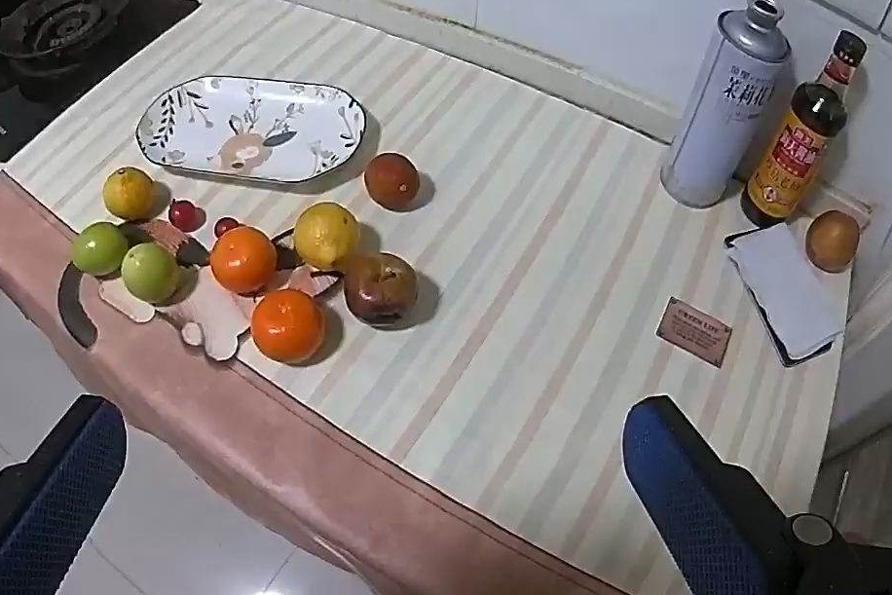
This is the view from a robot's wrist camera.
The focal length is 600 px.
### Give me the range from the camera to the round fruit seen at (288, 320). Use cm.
Roughly 50.7 centimeters from the viewpoint.

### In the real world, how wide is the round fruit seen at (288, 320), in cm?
Just about 6.6 centimeters.

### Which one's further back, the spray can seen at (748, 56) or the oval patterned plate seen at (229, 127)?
the oval patterned plate

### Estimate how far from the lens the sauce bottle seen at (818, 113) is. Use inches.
The camera is 18.1 inches from the sauce bottle seen at (818, 113).

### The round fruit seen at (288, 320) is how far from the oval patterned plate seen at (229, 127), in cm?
30.4 centimeters or so.

